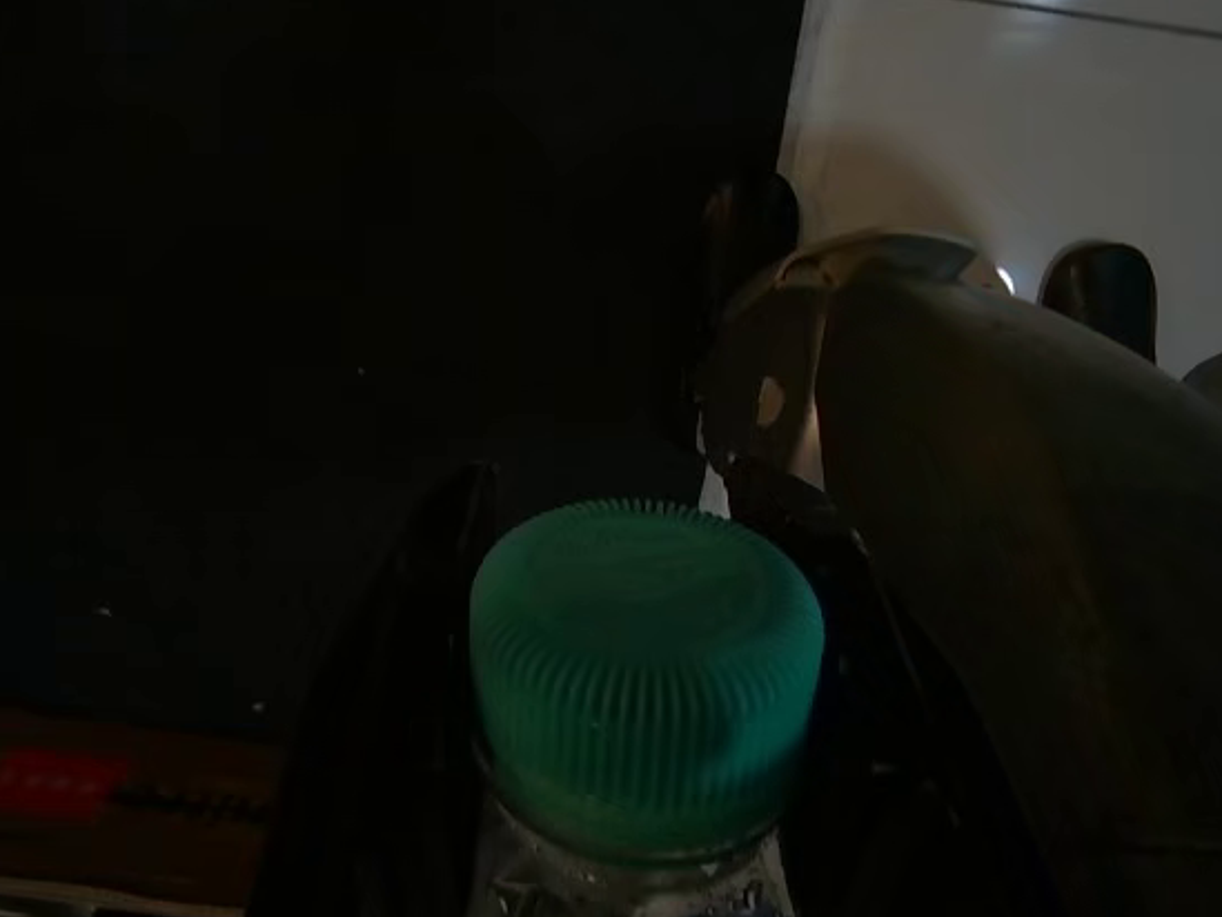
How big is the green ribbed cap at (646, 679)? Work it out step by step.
Physical size ~ 3.1 cm
Edge pixels: (646, 504), (646, 860)
Apparent size = 860 - 504 = 356 px
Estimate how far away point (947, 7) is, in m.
0.60
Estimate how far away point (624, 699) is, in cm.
7.2
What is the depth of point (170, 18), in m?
0.59
